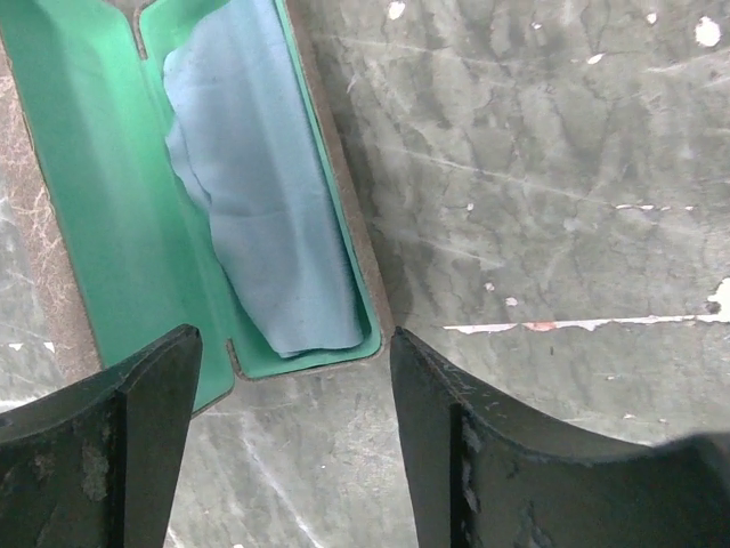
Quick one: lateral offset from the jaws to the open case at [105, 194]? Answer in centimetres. left 6.1 centimetres
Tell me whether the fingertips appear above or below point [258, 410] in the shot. above
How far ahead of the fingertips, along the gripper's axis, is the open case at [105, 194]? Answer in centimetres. 3.8 centimetres
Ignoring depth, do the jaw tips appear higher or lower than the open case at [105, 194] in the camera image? lower
